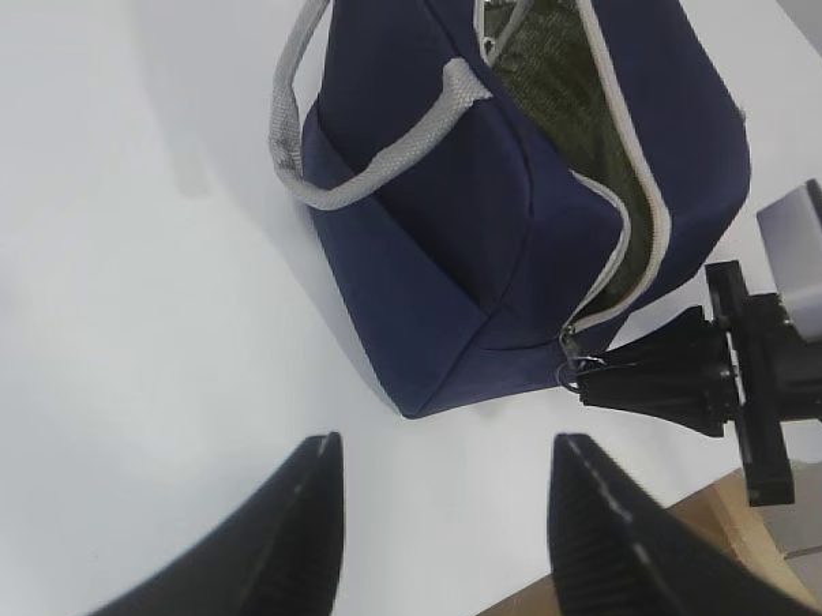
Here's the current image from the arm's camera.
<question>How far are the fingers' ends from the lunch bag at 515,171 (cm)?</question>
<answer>About 16.8 cm</answer>
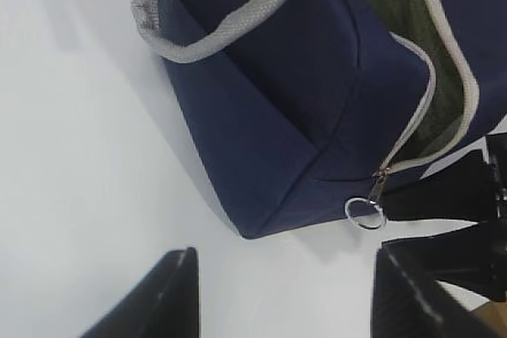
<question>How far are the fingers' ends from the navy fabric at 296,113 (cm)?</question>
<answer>About 20.3 cm</answer>
